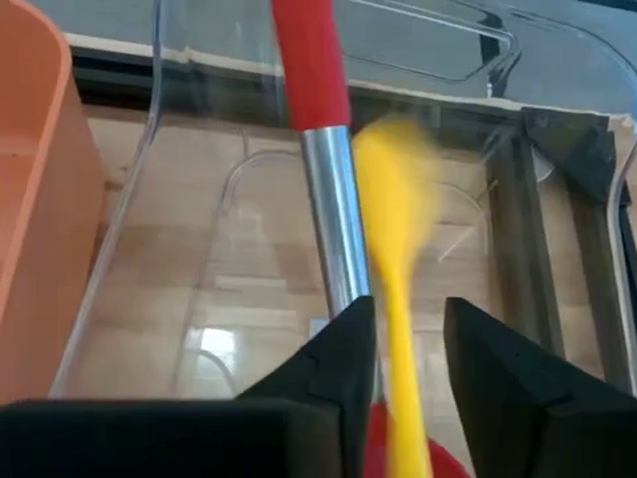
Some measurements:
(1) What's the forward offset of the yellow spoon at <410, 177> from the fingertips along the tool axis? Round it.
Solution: 13 centimeters
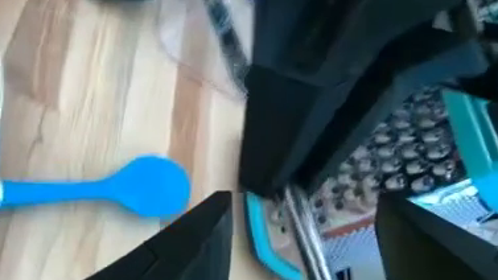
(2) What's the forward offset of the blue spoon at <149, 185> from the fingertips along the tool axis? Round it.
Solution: 17 centimeters
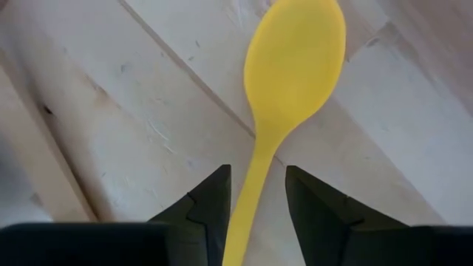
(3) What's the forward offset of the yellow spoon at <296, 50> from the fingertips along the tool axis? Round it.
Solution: 2 centimeters
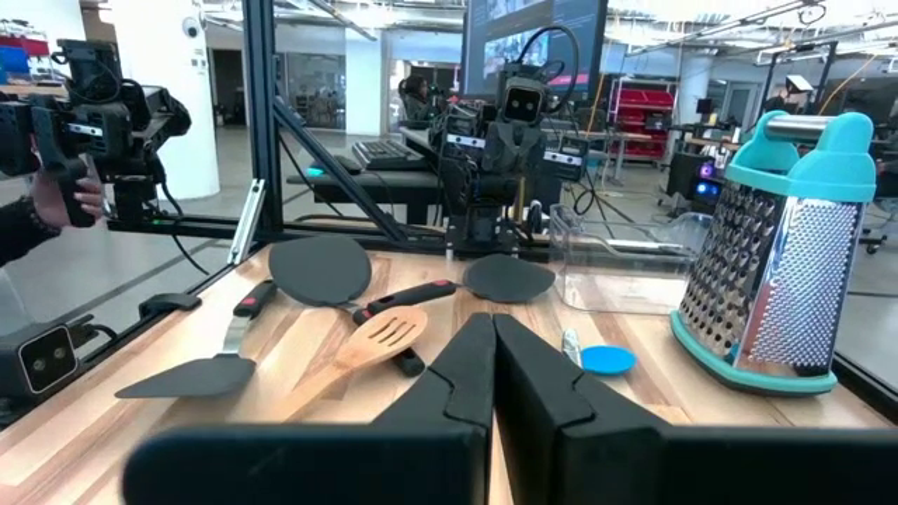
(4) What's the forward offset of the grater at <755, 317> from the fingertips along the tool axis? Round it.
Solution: 27 centimeters
